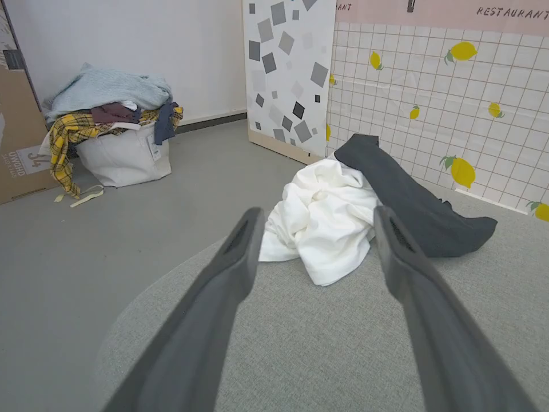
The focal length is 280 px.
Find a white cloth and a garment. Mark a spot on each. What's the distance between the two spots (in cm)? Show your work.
White cloth: pixel (320, 232), depth ≈ 28.8 cm
Garment: pixel (101, 86), depth ≈ 103.7 cm
Difference in the image plane ≈ 91.7 cm
Depth difference = 103.7 − 28.8 = 74.9 cm
Distance = √(difference in the image plane² + depth difference²) = √(91.7² + 74.9²) = 118.4 cm
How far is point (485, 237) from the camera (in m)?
0.31
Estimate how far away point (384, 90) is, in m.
1.00
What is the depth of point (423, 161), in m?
1.01
